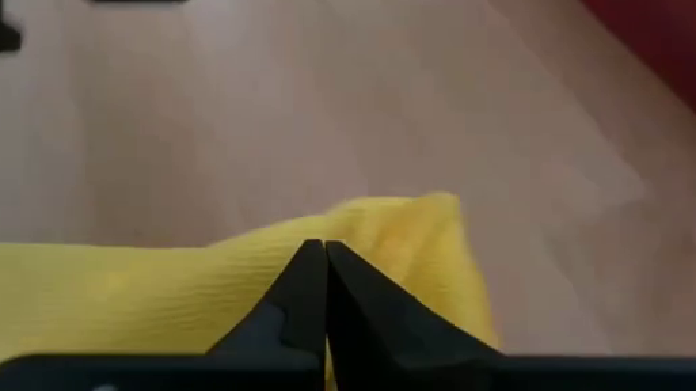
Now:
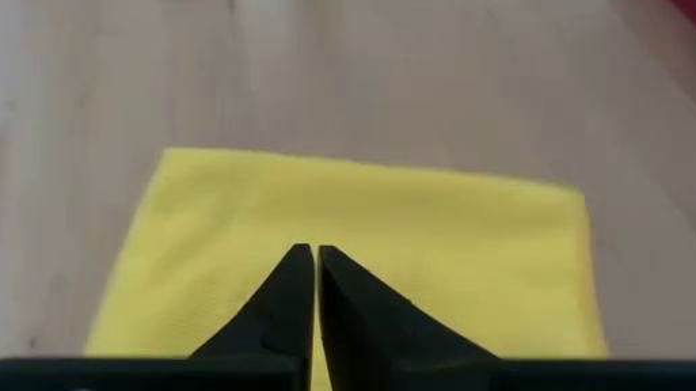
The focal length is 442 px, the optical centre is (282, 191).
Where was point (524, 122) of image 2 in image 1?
[354, 151]
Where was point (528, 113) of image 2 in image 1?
[360, 136]
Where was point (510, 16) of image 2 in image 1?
[341, 1]
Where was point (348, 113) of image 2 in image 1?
[114, 164]
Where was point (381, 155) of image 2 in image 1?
[156, 226]
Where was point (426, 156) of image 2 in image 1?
[220, 220]
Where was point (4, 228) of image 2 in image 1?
out of view
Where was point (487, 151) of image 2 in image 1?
[304, 201]
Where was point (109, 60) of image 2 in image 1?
out of view
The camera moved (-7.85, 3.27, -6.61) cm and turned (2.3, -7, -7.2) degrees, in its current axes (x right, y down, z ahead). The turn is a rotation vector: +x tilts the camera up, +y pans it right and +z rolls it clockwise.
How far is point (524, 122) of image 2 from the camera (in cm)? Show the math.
Match in image 1: (354, 151)
Lens distortion: small
Without the rotation = (354, 151) rotated by (-2.3, 7, 7.2) degrees = (414, 181)
Shift in x = 414 - 524 = -110 px
Pixels from centre = 414 - 282 = 132 px
Depth = (focal length · move right - pixels from centre · move ahead) / shift = (442 · (-7.85) - 132 · (-6.61)) / (-110) = (-3469.7 - (-872.52)) / (-110) = -2597.18 / (-110) = 23.6 cm
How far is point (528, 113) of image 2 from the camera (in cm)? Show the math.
Match in image 1: (360, 136)
Lens distortion: small
Without the rotation = (360, 136) rotated by (-2.3, 7, 7.2) degrees = (422, 166)
Shift in x = 422 - 528 = -106 px
Pixels from centre = 422 - 282 = 140 px
Depth = (focal length · move right - pixels from centre · move ahead) / shift = (442 · (-7.85) - 140 · (-6.61)) / (-106) = (-3469.7 - (-925.4)) / (-106) = -2544.3 / (-106) = 24.0 cm
